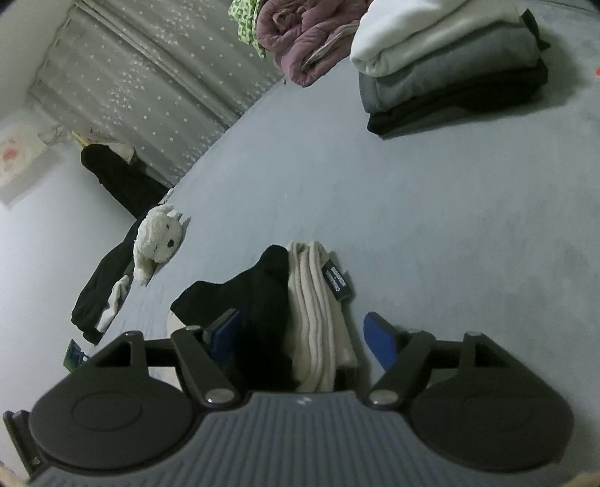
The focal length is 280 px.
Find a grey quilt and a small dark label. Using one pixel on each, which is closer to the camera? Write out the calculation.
Grey quilt: pixel (459, 227), depth ≈ 16.2 cm
Small dark label: pixel (332, 276), depth ≈ 18.5 cm
Compare the depths: 16.2 < 18.5
Closer to the camera: grey quilt
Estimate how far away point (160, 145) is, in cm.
223.6
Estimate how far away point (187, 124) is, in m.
2.15
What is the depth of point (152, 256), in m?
0.65
